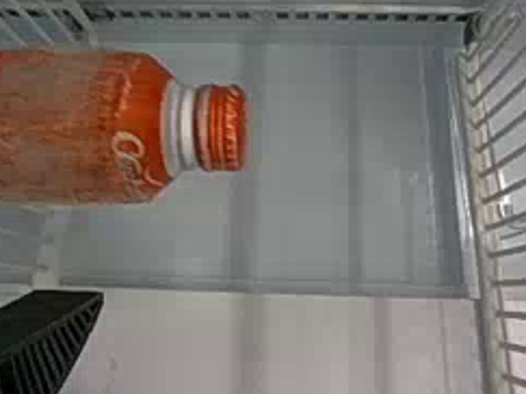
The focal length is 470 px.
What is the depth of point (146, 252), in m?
0.325
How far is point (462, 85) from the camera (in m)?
0.334
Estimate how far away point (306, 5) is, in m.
0.328
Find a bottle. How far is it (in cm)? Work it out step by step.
Pixel: (66, 128)
Edge pixels: (80, 53), (80, 202)
Apparent size = 202 - 53 = 149 px
Physical size: about 6.1 cm
Distance from the camera = focal length * physical size / apparent size = 470 * 6.1 / 149 = 19.2 cm
